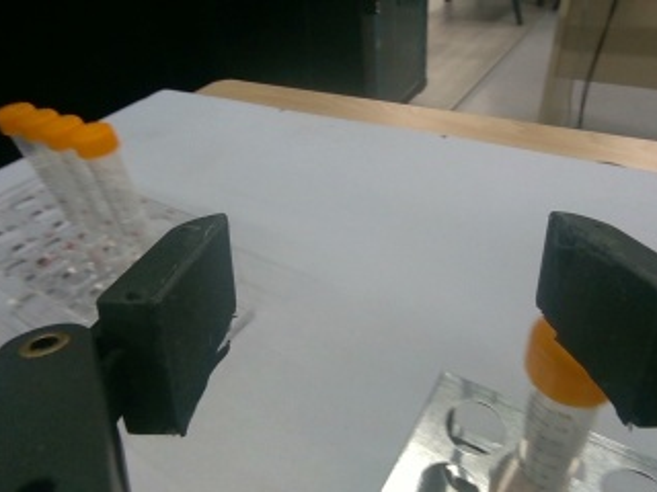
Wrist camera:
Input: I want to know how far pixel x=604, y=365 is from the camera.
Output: 0.076 meters
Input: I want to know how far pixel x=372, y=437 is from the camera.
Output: 0.216 meters
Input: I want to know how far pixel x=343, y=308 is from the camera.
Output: 0.282 meters
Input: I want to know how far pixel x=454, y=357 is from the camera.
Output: 0.245 meters
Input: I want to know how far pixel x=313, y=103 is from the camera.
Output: 0.587 meters
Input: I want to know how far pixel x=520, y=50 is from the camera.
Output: 2.690 meters
